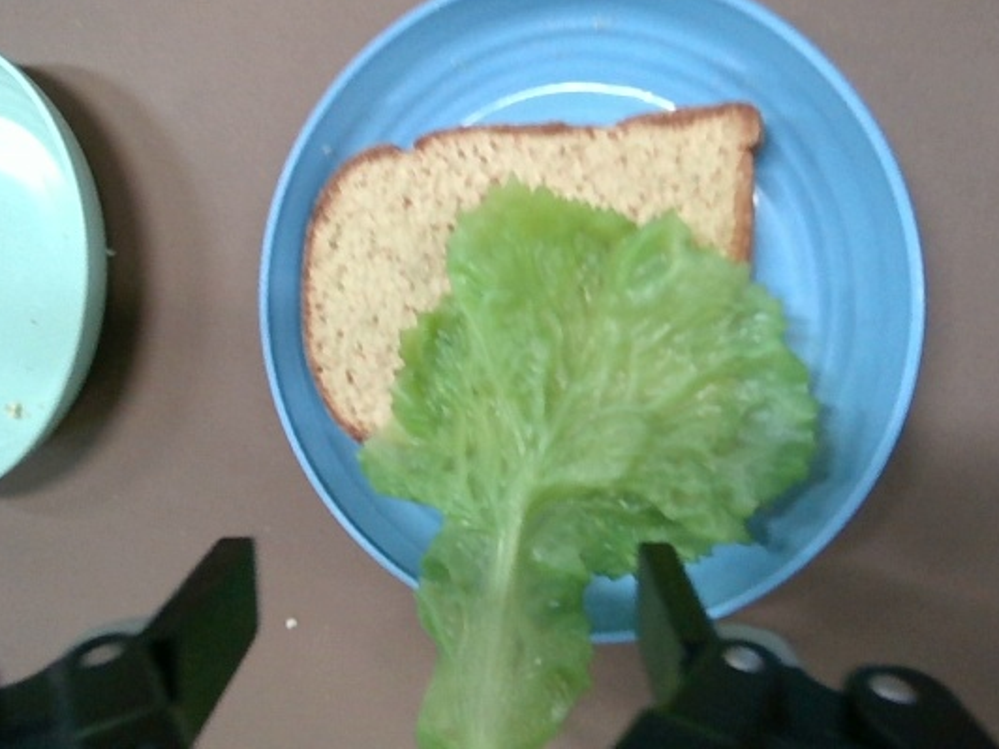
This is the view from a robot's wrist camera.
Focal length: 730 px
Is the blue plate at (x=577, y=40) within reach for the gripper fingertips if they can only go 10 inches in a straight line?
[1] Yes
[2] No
1
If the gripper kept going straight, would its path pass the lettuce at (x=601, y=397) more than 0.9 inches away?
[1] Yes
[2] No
1
